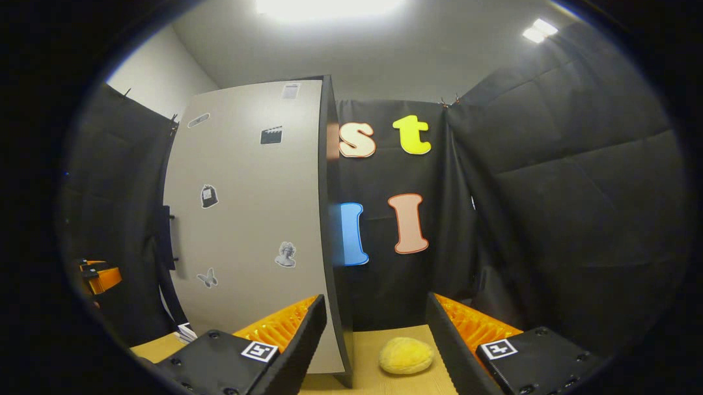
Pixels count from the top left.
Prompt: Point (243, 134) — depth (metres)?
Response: I'd estimate 0.330 m.

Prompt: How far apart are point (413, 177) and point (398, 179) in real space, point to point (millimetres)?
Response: Around 65 mm, point to point.

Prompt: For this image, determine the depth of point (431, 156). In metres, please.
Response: The camera is 0.889 m from point (431, 156).

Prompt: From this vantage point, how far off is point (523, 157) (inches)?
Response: Point (523, 157) sits about 18.2 in away.

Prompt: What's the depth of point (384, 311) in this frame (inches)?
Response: I'd estimate 29.5 in.

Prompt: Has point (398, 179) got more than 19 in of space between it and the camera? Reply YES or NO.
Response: YES

